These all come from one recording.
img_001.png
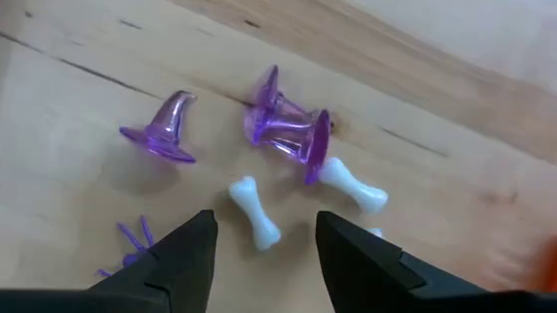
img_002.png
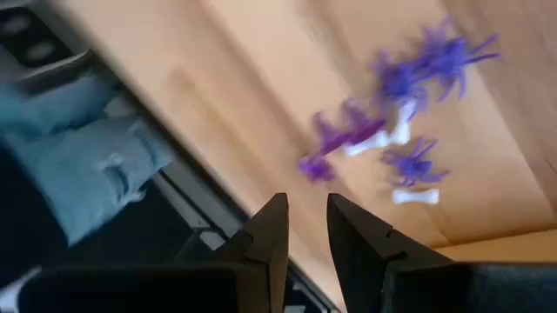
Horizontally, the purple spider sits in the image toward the right.
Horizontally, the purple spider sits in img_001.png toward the left.
